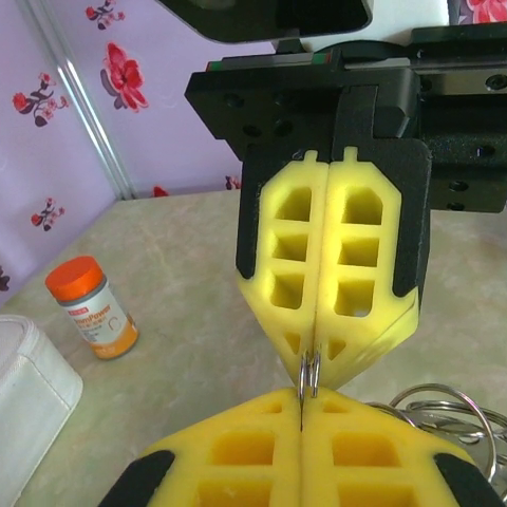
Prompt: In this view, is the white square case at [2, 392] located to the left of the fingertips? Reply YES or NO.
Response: YES.

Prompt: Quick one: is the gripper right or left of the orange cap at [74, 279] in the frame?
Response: right

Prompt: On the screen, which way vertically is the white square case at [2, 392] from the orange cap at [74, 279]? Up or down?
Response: down

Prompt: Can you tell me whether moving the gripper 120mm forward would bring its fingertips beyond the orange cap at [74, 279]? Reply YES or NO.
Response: NO.

